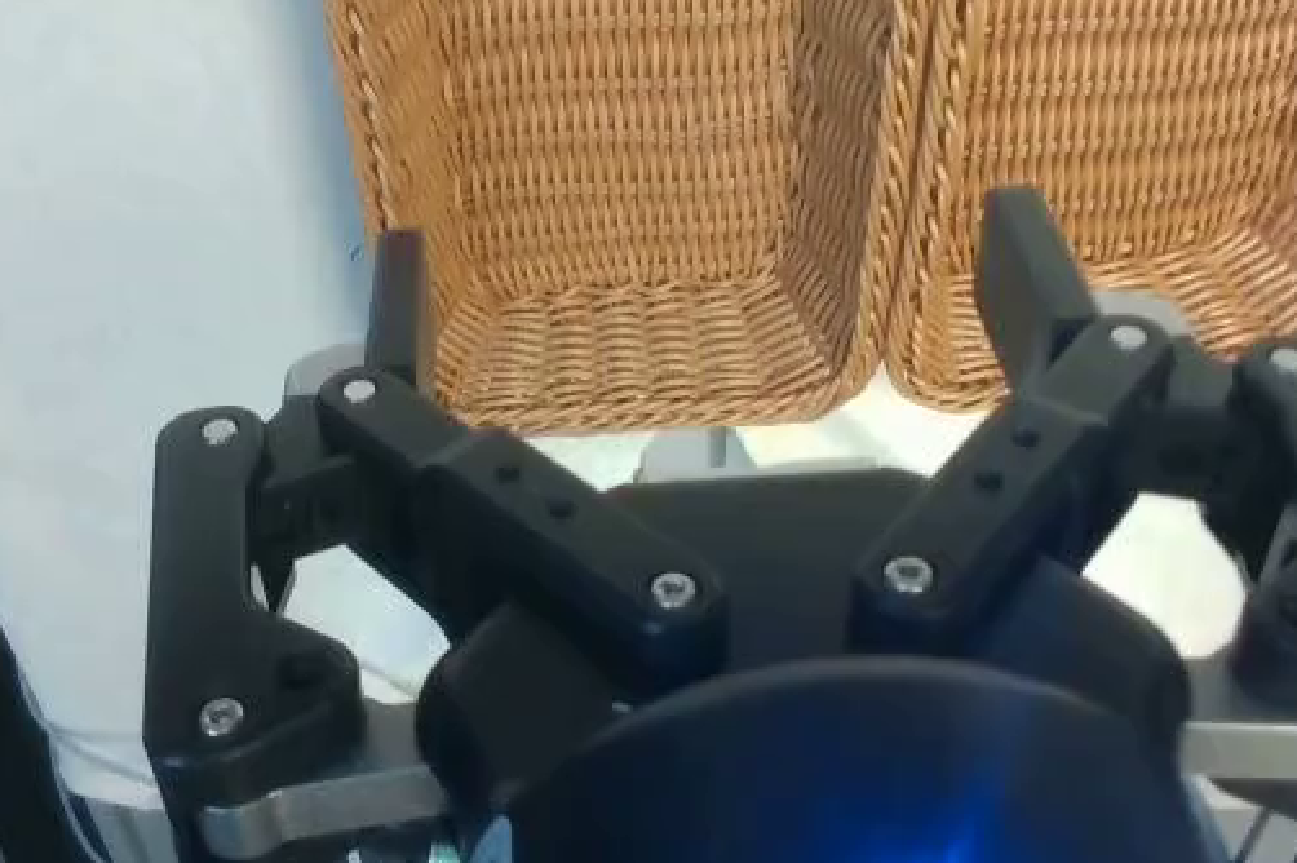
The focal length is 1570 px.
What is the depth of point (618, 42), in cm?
58.6
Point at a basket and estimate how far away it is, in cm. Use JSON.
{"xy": [626, 27], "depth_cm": 58.1}
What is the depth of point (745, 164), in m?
0.63
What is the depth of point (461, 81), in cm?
59.7
